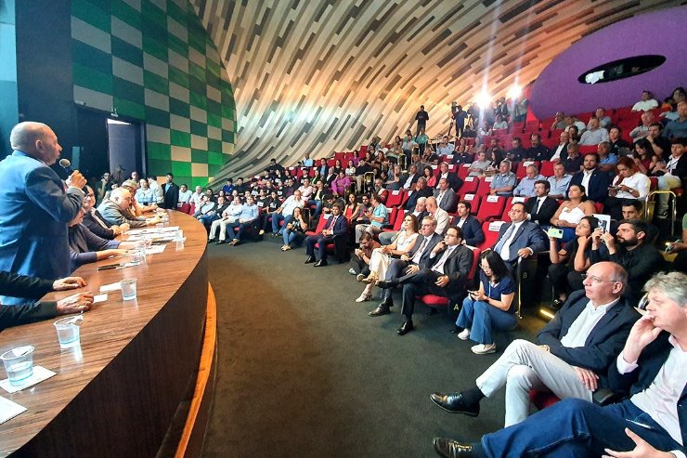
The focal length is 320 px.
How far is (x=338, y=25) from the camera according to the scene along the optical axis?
8680mm

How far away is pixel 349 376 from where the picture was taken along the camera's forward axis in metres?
2.00

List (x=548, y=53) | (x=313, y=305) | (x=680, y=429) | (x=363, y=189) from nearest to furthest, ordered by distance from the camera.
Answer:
(x=680, y=429)
(x=313, y=305)
(x=363, y=189)
(x=548, y=53)

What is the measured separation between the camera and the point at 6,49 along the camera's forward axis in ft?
15.7

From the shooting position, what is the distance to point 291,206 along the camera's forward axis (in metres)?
6.70

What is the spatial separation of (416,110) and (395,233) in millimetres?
8054

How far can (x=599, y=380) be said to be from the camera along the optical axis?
4.63ft

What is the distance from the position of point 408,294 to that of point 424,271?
0.77 feet

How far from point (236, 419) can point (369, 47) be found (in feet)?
32.1

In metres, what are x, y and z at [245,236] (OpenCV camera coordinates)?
(-2.07, 0.16, 6.78)

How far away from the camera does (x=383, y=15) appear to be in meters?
8.17

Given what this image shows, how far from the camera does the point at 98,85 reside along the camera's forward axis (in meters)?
6.38

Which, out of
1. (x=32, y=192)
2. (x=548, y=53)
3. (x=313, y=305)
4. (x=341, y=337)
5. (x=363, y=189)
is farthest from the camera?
(x=548, y=53)

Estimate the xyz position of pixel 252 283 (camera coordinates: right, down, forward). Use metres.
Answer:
(-1.09, 0.66, 3.86)

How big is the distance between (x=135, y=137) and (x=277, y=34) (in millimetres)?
4811

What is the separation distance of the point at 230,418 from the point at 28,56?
21.6 ft

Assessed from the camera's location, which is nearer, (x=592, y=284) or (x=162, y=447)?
(x=162, y=447)

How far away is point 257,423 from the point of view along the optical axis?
1592mm

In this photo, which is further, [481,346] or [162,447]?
[481,346]

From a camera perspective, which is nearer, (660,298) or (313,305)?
(660,298)

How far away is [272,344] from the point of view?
241cm

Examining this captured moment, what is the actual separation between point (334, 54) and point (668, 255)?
359 inches

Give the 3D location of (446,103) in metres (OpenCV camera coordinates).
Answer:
(3.67, -4.49, 11.48)
